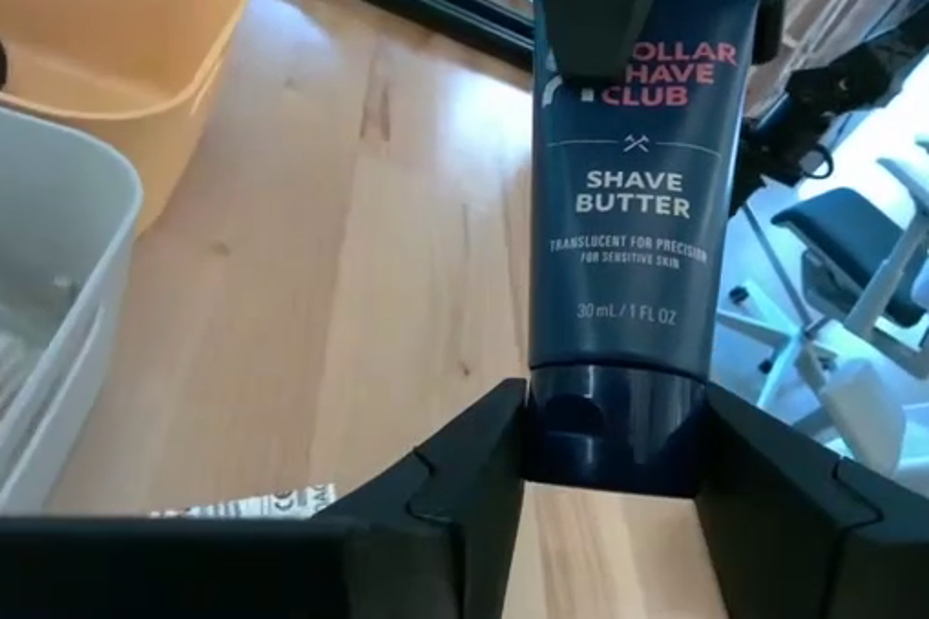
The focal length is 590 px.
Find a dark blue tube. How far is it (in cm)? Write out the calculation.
Position in the image: (637, 137)
Edge pixels: (589, 485), (648, 18)
Span in the image = √((648 − 589)² + (485 − 18)²) = 471 px
Physical span ≈ 7.9 cm
Depth = focal length × physical span / span in the image = 590 × 7.9 / 471 = 9.9 cm
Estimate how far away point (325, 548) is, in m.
0.04
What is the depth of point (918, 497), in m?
0.07
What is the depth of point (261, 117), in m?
0.33
